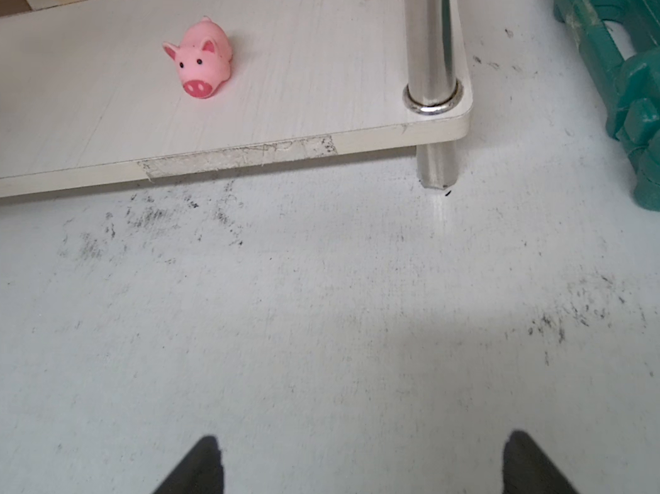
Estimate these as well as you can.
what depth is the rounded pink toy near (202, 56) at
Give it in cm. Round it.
roughly 27 centimetres
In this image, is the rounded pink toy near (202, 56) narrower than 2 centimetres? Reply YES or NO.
NO
